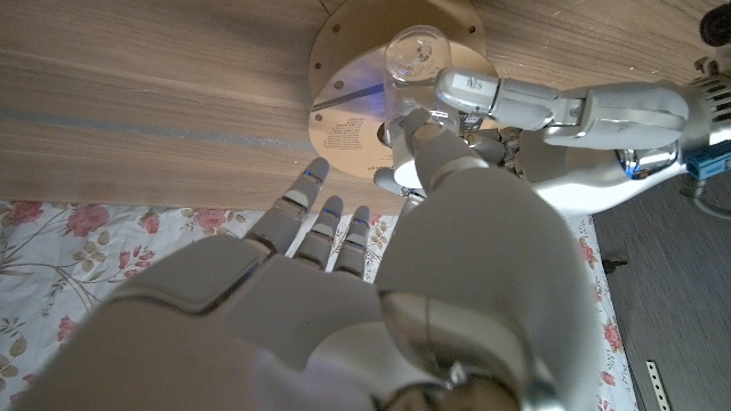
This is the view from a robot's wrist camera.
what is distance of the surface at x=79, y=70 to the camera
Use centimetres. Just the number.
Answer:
24.9
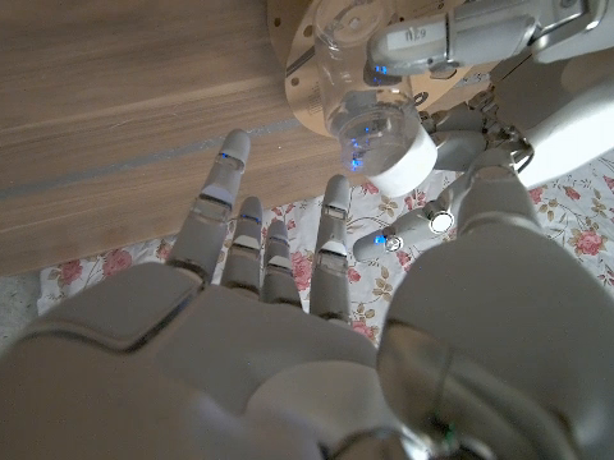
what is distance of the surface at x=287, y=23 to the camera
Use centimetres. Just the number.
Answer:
26.3
